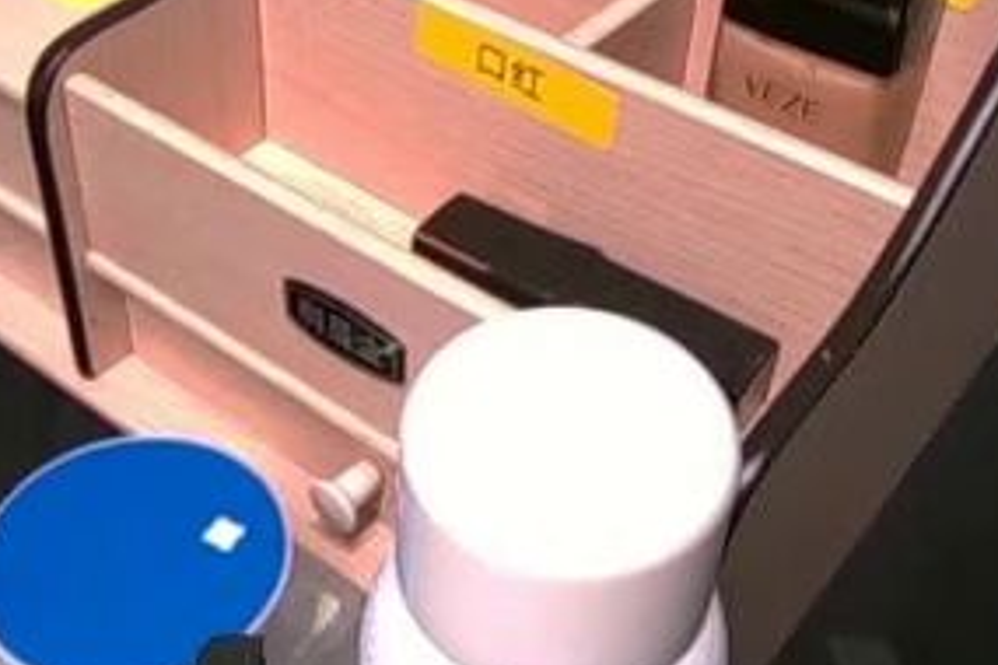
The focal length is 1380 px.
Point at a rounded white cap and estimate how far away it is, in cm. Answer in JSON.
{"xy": [555, 554], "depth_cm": 13.3}
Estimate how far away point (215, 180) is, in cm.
26.2
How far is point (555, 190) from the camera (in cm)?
28.8
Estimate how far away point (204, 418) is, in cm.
32.5
